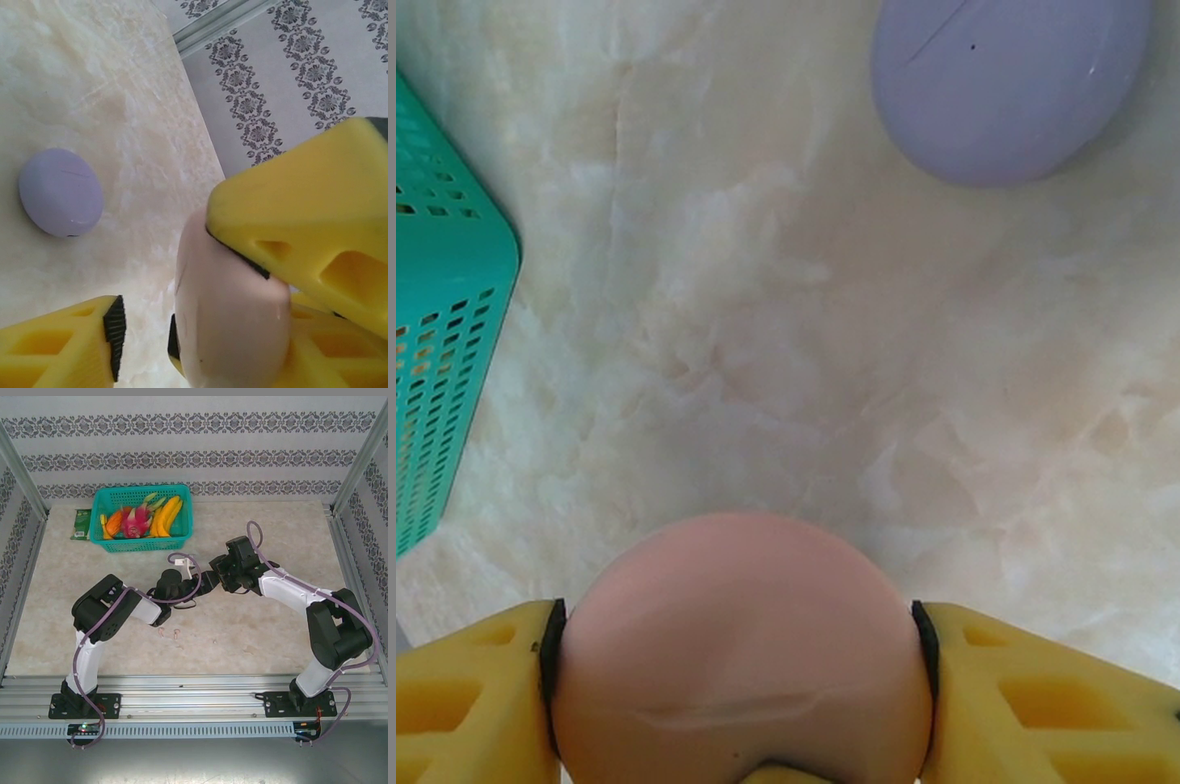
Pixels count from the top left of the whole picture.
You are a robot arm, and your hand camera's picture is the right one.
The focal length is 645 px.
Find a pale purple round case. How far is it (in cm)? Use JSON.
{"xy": [1010, 82], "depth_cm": 11.3}
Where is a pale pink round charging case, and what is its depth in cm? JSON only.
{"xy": [741, 645], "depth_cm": 7.6}
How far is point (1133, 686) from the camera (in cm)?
6.8
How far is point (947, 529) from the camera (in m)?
0.174
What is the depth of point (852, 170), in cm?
16.0
